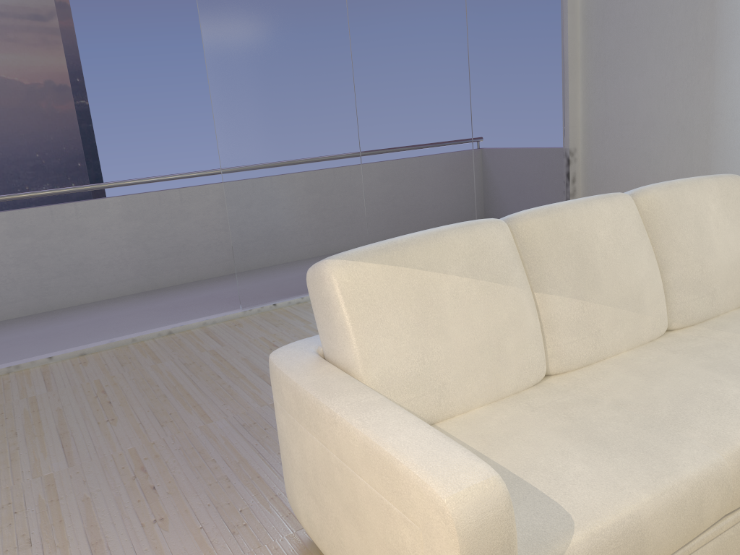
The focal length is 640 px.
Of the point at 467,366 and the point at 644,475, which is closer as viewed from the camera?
the point at 644,475

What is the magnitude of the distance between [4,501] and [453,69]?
3.87 m

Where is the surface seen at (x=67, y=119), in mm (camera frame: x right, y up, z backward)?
(-4556, 2379, -9655)

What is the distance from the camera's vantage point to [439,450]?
1193mm

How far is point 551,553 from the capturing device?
120 centimetres

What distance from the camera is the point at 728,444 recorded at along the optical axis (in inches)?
59.1

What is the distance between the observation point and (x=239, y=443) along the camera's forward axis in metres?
2.49

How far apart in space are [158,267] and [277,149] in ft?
4.98

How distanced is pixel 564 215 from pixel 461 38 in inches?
122

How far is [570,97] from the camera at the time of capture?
5.31 meters

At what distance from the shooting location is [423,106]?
4624mm

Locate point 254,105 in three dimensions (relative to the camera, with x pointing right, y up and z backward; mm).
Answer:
(-717, 1072, -3987)

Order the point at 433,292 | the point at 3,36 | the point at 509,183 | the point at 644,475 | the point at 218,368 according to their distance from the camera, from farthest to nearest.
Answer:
the point at 3,36 → the point at 509,183 → the point at 218,368 → the point at 433,292 → the point at 644,475

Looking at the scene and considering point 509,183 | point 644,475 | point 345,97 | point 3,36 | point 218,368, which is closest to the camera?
point 644,475

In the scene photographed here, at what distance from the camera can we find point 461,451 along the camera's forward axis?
3.89 ft

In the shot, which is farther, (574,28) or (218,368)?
(574,28)

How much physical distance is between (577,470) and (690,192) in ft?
4.43

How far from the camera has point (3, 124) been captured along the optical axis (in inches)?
339

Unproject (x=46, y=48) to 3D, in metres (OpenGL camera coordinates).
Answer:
(-4.69, 3.33, -9.29)

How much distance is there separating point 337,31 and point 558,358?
9.92 feet

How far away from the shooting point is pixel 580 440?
60.4 inches

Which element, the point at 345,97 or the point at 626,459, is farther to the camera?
the point at 345,97

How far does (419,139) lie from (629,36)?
1817mm
